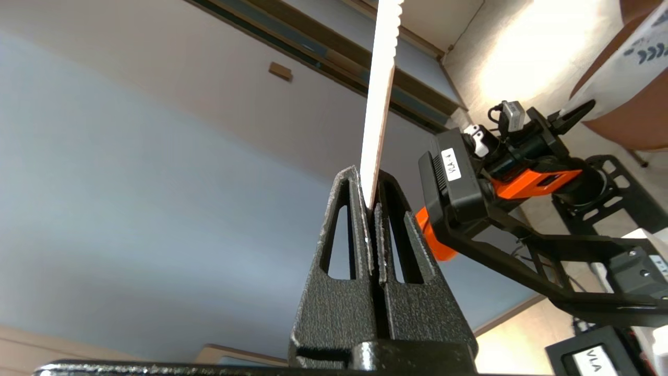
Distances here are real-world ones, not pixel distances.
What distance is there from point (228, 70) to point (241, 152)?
1.137ft

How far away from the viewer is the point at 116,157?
35.66 inches

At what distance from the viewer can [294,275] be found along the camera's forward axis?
1.276 m

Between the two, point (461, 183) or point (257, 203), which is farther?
point (257, 203)

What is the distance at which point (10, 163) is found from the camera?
35.37 inches

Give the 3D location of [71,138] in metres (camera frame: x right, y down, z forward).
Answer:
(-0.693, -0.133, 0.864)

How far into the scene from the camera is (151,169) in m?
0.936

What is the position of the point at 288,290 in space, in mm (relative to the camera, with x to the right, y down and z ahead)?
(-194, 401, 1336)

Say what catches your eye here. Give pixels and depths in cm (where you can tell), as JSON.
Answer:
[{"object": "thin flat strip", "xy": [380, 94]}, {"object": "bag", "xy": [627, 67], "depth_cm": 50.8}, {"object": "chair", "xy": [631, 119], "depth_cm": 81.9}]

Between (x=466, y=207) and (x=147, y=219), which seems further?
(x=147, y=219)

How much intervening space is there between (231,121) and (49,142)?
0.466m

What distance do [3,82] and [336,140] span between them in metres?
0.874

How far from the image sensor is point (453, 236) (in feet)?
0.892

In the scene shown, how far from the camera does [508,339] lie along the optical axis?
1.433 meters

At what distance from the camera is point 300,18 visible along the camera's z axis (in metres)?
1.771

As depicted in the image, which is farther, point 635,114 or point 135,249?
point 135,249

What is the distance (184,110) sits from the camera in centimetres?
87.2

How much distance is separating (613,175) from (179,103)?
1.003m
